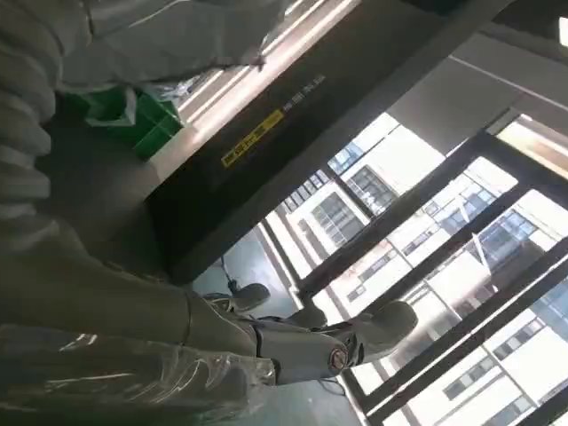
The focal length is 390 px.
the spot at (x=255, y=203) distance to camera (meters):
0.419
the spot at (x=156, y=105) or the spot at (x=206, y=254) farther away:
spot at (x=156, y=105)
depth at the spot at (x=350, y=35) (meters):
0.449
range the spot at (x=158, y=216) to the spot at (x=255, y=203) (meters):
0.144
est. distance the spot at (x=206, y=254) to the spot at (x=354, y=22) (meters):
0.324
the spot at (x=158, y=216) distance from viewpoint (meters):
0.490
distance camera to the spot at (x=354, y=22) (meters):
0.456
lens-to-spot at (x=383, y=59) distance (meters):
0.403
